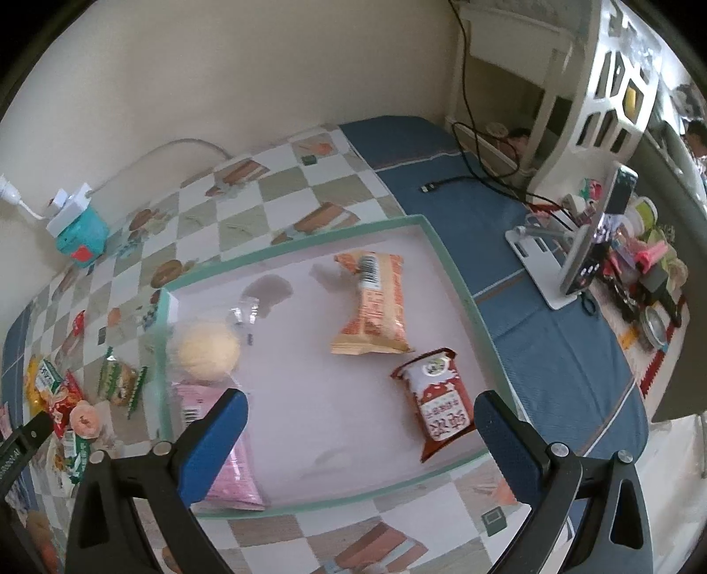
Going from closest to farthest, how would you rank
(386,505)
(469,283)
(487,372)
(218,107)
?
(386,505) → (487,372) → (469,283) → (218,107)

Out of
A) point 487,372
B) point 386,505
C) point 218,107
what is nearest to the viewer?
point 386,505

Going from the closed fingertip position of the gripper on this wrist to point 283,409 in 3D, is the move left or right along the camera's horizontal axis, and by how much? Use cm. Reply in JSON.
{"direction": "left", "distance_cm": 6.3}

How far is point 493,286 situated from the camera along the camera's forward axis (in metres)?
0.262

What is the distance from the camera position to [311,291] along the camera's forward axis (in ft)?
0.851

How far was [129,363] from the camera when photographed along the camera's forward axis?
0.228m

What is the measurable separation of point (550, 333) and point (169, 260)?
0.462 m

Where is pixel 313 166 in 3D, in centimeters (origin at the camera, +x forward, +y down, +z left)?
(35.1, -21.0, 6.5)

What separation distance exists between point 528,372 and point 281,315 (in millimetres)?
245

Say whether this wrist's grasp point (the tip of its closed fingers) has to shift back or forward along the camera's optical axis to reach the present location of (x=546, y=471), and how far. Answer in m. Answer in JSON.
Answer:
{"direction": "back", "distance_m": 0.076}

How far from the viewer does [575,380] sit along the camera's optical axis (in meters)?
0.213

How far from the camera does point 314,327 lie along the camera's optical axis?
0.798ft

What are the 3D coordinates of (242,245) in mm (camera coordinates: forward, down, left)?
(290, -77, 135)

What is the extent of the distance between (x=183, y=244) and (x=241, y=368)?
20.2 centimetres

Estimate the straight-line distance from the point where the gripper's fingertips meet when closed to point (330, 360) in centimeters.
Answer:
10.4

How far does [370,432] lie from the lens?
0.203 meters

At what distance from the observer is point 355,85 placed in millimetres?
355

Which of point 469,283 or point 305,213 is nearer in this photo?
point 469,283

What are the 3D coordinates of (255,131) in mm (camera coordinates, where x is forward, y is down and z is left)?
(364, -305, 175)

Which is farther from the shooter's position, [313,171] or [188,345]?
[313,171]

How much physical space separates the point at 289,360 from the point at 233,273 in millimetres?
110

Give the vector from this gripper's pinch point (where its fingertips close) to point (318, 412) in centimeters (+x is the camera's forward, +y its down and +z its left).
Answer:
(8.1, 4.6, 3.4)

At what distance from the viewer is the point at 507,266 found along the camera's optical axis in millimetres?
272

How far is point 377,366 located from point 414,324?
0.052 m

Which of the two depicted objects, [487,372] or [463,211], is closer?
[487,372]

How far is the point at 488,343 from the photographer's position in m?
0.208

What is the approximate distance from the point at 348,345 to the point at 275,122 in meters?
0.404
